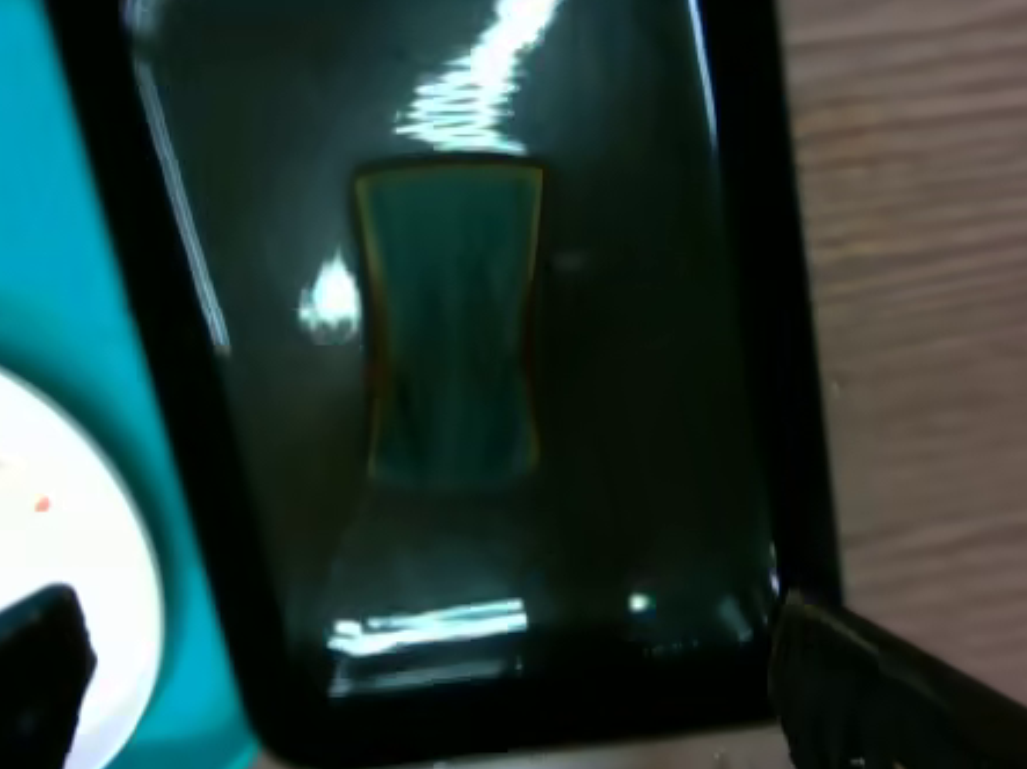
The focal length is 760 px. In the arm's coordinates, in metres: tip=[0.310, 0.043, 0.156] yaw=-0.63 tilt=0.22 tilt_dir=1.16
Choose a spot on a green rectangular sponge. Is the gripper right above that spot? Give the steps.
Green rectangular sponge: pixel (446, 323)
Going straight down, the gripper lands at: (452, 358)
Error right in the image ≈ -0.002 m
Error up in the image ≈ 0.011 m
Image right, in the arm's axes = (cos(yaw), sin(yaw)) = (cos(-0.63), sin(-0.63)) = (0.808, -0.589)
Image up, in the arm's axes = (-sin(yaw), cos(yaw)) = (0.589, 0.808)
Move = error right * image right + error up * image up = -0.002 * (0.808, -0.589) + 0.011 * (0.589, 0.808) = (0.005, 0.010) m
Goal = tip + move = (0.310, 0.043) + (0.005, 0.010) = (0.315, 0.053) m
Distance to move = sqrt(0.005^2 + 0.010^2) = 0.011 m
Lined up (within 0.02 m)? 0.011 < 0.02, so yes
